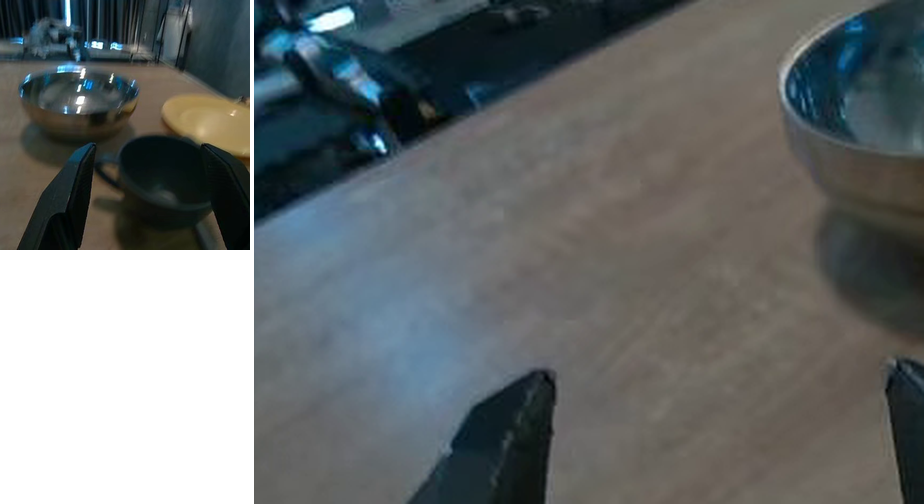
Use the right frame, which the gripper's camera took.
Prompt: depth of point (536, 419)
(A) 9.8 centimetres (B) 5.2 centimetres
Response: (A)

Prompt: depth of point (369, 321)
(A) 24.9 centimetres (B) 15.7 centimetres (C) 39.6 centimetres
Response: (C)

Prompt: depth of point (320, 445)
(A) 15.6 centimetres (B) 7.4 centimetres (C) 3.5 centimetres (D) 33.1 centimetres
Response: (D)

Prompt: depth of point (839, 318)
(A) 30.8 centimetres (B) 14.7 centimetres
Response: (A)

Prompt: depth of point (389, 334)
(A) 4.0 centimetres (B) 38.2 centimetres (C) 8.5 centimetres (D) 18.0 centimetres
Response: (B)

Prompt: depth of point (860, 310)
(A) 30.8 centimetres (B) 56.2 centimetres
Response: (A)

